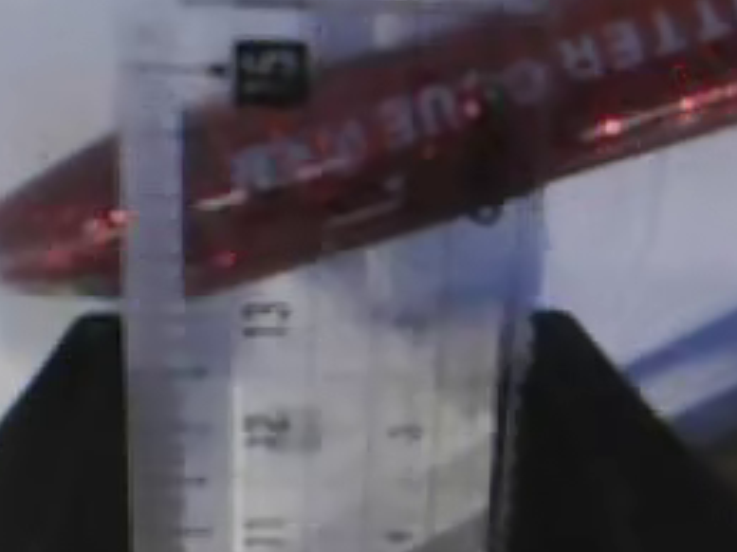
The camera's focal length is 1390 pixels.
Q1. The surface at <462, 456> to the surface at <328, 129>, how far in cm? Just the number.
A1. 3.2

Q2. The surface at <507, 263> to the surface at <12, 294>, how far in cm? Just the number.
A2. 4.3

Q3. The surface at <405, 44> to the surface at <303, 183>, how far in cm? Just the number.
A3. 1.3

Q4. How far is the surface at <328, 129> from where the picture was taken in cm? Just the number.
A4. 10.1

Q5. For this image, determine the depth of the surface at <251, 35>. Measure in cm. Just the number.
A5. 10.2

Q6. i need the depth for the surface at <303, 183>
Measure in cm. Just the number.
A6. 10.2

Q7. Would you say the surface at <12, 294> sits under 10 centimetres away from the camera?
A7. no

Q8. How far from the camera would you say the surface at <507, 263> is in cm? Just the number.
A8. 11.0

